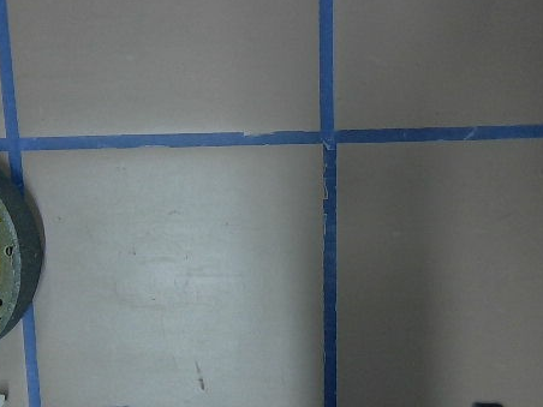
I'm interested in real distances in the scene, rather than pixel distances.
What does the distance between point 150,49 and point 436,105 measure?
0.214 meters

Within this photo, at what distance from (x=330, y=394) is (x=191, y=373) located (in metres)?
0.113

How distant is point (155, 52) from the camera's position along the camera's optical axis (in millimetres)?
412

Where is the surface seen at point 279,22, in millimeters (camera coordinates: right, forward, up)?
(6, 407, 131)

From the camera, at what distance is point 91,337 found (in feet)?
1.451

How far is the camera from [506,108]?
41.2cm

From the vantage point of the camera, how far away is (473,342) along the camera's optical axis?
0.435 metres

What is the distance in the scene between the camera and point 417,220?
0.424 m

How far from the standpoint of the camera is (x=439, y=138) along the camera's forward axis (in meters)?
0.416

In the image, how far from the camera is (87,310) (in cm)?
43.9

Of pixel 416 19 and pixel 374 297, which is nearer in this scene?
pixel 416 19

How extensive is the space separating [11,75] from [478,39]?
34.5cm

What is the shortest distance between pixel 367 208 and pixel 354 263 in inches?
1.72

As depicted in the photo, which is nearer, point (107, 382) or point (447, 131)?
point (447, 131)

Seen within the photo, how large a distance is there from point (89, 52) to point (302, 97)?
161mm

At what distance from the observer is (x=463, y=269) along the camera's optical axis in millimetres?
428

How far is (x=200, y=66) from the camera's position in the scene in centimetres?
41.2

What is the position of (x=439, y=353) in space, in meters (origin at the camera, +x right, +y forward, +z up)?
(0.131, 0.437, -0.118)

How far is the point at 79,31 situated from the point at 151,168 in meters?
0.113

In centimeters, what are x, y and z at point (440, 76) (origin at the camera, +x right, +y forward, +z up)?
(12.2, 41.0, 9.2)
